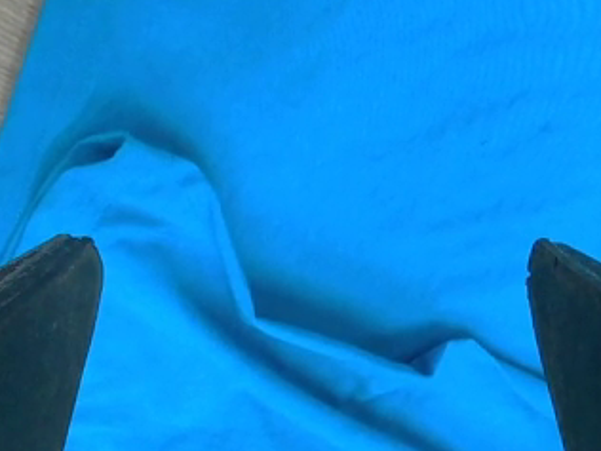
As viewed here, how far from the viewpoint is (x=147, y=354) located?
28.2 cm

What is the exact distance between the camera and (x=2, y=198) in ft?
0.801

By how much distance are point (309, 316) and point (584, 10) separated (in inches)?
6.29

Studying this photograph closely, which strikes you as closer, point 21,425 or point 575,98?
point 21,425

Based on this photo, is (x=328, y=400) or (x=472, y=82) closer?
(x=472, y=82)

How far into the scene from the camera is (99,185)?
246 millimetres

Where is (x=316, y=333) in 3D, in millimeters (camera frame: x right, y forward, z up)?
(7, 300, -42)

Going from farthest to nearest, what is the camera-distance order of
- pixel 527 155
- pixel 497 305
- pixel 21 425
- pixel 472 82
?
pixel 497 305
pixel 527 155
pixel 472 82
pixel 21 425

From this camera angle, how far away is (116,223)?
0.255 meters

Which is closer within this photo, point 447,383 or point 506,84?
point 506,84

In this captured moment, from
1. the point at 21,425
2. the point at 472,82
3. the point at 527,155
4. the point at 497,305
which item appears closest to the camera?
the point at 21,425

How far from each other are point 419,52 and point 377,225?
68 millimetres

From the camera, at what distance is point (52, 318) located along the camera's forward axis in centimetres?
12.5

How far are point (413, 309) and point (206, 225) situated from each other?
9.8cm

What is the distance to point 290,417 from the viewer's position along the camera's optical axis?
0.312m

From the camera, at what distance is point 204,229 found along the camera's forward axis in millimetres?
267

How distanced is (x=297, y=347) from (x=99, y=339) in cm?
7.4

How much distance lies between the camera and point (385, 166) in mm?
279

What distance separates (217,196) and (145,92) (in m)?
0.045

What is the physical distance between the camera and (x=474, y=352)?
0.325 meters

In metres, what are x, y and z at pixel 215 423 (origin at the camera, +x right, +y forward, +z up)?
(-0.033, 0.303, -0.077)

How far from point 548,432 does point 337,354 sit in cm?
13.1

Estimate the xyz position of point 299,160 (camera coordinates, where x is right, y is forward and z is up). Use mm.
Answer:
(0, 268, 23)
